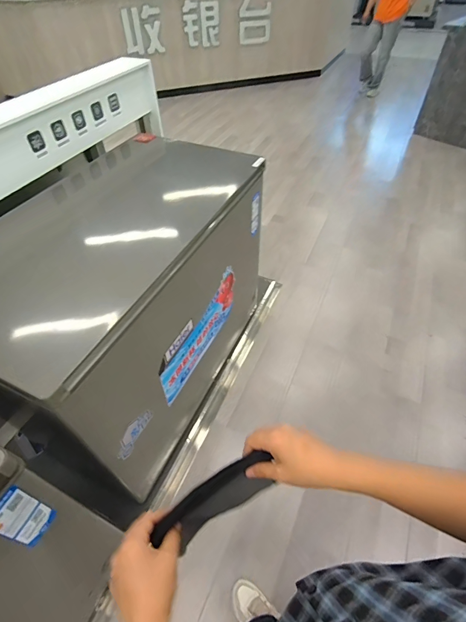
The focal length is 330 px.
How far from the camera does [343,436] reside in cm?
163.4

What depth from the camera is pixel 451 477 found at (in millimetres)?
378

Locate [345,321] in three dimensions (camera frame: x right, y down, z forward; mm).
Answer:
(648, 60, 1921)

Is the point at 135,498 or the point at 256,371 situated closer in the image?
the point at 135,498

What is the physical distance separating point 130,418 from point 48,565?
643 millimetres

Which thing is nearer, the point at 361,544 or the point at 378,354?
the point at 361,544

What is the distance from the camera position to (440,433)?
1510 millimetres

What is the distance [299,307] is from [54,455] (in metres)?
1.443

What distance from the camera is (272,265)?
225.9 cm

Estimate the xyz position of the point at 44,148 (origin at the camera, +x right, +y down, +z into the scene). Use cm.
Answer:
(-69.7, -60.1, 123.5)

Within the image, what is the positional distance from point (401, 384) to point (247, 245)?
106.4 cm

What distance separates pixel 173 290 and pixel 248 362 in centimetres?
56.9

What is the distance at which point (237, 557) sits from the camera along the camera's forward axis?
1.263 metres

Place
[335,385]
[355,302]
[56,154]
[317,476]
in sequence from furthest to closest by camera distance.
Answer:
[355,302]
[335,385]
[56,154]
[317,476]

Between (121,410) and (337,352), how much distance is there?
1153mm

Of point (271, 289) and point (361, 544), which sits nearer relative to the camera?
point (361, 544)

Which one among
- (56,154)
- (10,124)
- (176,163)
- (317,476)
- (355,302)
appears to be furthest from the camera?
(355,302)

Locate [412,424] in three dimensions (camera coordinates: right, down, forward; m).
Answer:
(0.830, 0.527, 1.551)

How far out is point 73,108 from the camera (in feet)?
4.191

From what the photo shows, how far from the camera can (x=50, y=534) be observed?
3.751 feet

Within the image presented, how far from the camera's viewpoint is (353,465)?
39.5 centimetres

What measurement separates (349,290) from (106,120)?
62.61 inches

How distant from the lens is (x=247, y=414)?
166.5cm
